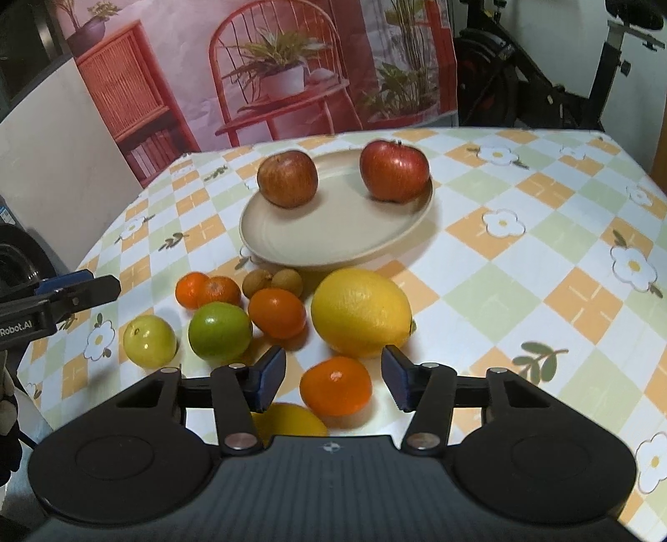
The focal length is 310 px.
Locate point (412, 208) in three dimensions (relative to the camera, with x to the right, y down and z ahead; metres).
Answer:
(0.077, -0.063, 0.287)

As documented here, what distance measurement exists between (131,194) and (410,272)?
3.964ft

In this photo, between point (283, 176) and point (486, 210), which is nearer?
point (486, 210)

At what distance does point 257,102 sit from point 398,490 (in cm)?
97.0

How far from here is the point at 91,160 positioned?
2.828 ft

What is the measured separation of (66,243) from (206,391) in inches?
55.61

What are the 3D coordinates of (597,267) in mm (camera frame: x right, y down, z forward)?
(225, -7, 191)

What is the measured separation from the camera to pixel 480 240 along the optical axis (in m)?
0.246

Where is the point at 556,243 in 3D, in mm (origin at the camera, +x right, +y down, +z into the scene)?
(197, -27, 220)

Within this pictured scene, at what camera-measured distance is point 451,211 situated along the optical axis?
28.0 centimetres

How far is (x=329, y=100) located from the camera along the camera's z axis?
0.901m

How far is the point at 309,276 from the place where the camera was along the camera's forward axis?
0.859 ft

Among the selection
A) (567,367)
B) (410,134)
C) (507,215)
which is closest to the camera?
(567,367)

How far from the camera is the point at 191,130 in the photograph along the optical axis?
76.2 centimetres

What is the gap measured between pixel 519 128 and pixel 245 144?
1.093 m

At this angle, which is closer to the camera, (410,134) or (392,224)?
(392,224)

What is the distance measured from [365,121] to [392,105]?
12.9 cm

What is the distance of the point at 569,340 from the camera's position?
0.164 meters

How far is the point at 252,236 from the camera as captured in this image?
300 millimetres

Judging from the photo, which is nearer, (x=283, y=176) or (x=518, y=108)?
(x=283, y=176)

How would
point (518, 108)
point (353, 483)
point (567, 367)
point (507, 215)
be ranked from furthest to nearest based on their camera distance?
point (518, 108) → point (507, 215) → point (567, 367) → point (353, 483)

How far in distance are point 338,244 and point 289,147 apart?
0.281m

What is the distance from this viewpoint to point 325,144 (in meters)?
0.456
